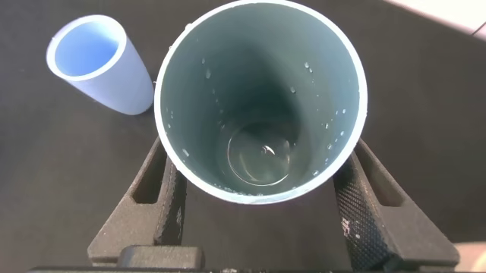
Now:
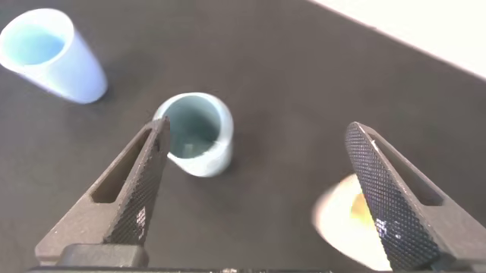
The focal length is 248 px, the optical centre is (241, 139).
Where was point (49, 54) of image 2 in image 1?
[99, 62]
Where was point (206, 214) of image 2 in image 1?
[257, 255]
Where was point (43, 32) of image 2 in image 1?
[96, 40]
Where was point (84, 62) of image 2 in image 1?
[134, 72]
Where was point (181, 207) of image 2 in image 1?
[228, 243]
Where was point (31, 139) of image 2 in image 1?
[74, 151]
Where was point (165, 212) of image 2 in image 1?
[210, 248]
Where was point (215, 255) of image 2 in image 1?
out of view
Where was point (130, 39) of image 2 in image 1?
hidden
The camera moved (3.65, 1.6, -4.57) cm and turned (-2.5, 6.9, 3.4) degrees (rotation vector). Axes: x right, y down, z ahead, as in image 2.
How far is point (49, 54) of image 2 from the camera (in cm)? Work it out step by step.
Same point in image 1: (99, 62)
Lens distortion: small
Corrected for the turn = (99, 62) rotated by (2.5, -6.9, -3.4) degrees = (48, 53)
Disparity in x = 48 - 49 = -1 px, too small to triangulate
Estimated depth ~ 30.9 cm
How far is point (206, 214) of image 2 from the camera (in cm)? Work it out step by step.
Same point in image 1: (257, 255)
Lens distortion: small
Corrected for the turn = (257, 255) rotated by (2.5, -6.9, -3.4) degrees = (233, 242)
Disparity in y = 242 - 214 = 28 px
Pixels from centre = 242 - 139 = 103 px
Depth = (focal length * move down - pixels from centre * move ahead) / disparity = (248 * 1.6 - 103 * (-4.57)) / 28 = (396.8 - (-470.71)) / 28 = 867.51 / 28 = 31.0 cm
